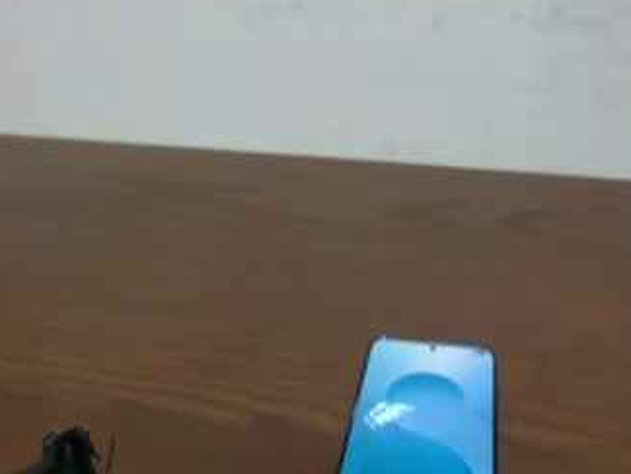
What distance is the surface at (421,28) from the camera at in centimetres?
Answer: 55.1 centimetres
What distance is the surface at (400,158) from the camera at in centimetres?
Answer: 61.4 centimetres
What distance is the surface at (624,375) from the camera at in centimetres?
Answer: 35.0 centimetres
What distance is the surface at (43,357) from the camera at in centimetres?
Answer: 37.8 centimetres
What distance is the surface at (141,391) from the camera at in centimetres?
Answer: 35.3 centimetres
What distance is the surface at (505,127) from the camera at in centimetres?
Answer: 57.9 centimetres
